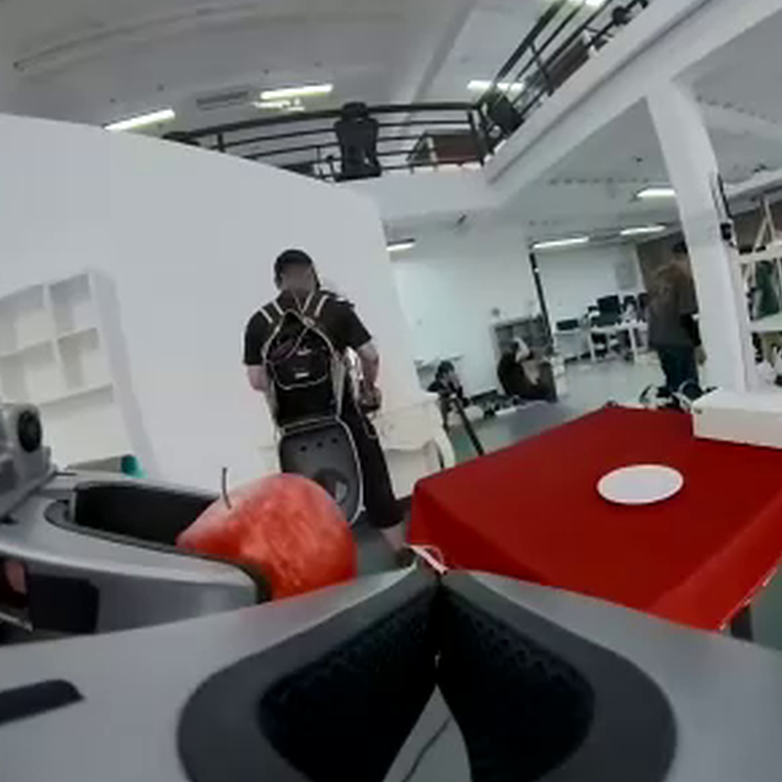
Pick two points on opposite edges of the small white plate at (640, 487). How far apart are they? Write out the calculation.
Real size ≈ 15.2 cm
Edges: (597, 486), (681, 486)
Size in pixels = 681 - 597 = 84 px
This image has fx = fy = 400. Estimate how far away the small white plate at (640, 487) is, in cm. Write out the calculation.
Distance from the camera = focal length × real size / size in pixels = 400 × 15.2 / 84 = 72.4 cm
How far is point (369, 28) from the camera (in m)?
4.920
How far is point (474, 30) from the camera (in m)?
5.490
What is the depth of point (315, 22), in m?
4.570
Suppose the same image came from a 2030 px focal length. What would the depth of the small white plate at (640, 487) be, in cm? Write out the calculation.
Distance from the camera = focal length × real size / size in pixels = 2030 × 15.2 / 84 = 367.3 cm
